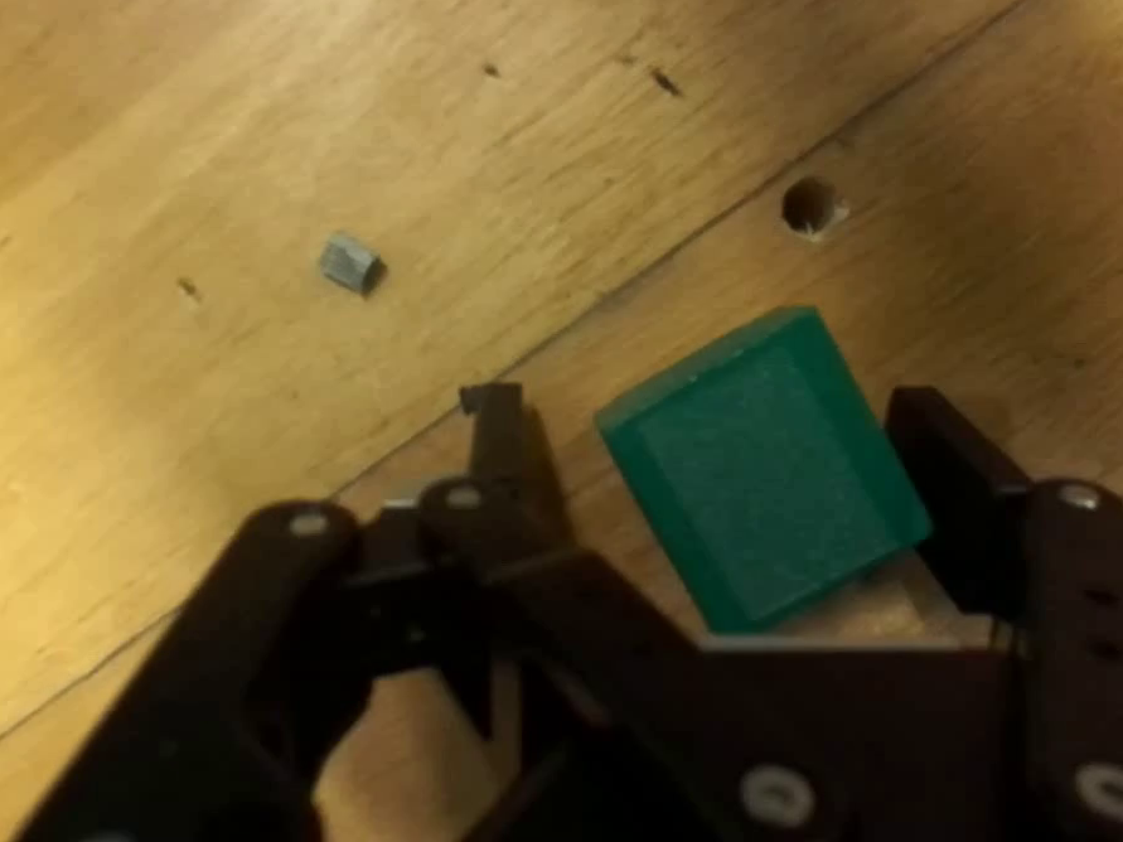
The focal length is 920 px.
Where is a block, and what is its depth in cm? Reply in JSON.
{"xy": [769, 478], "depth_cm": 13.4}
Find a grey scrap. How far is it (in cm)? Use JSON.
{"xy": [347, 262], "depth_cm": 16.6}
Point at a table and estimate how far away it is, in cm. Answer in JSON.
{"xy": [112, 163], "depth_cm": 17.0}
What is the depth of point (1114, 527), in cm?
11.7
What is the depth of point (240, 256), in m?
0.17
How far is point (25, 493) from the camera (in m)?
0.17
